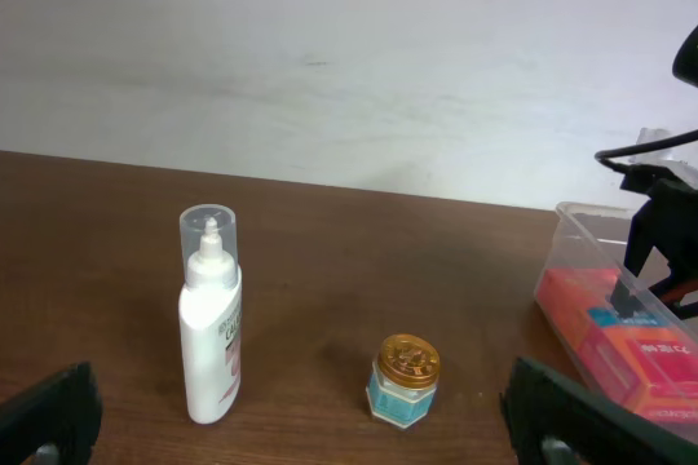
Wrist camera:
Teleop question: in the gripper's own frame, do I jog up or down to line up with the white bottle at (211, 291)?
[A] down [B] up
A
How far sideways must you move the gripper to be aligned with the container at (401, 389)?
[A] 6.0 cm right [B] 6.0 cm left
A
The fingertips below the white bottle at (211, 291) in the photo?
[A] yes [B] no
A
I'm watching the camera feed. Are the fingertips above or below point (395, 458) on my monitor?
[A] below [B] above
B
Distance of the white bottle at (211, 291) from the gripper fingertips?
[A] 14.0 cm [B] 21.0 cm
A
